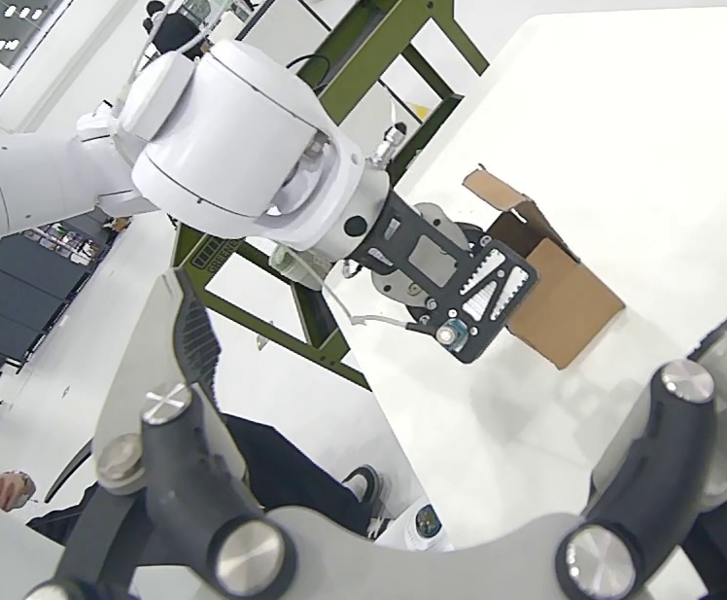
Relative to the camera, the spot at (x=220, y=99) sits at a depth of 24.9 cm.
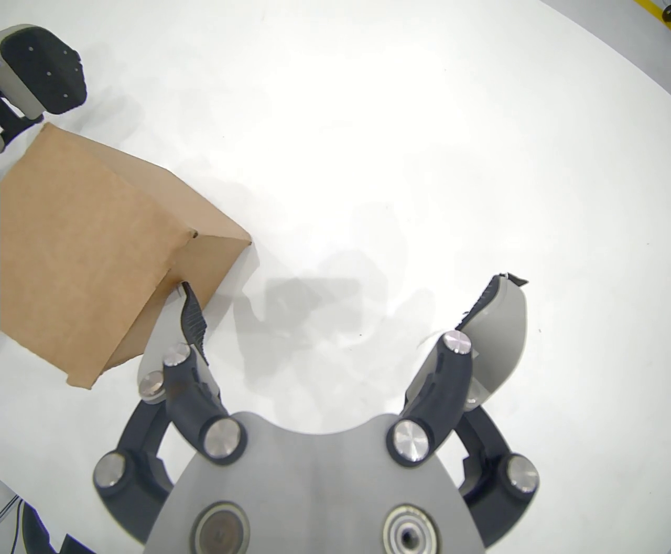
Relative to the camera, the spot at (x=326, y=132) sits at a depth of 18.3 cm.
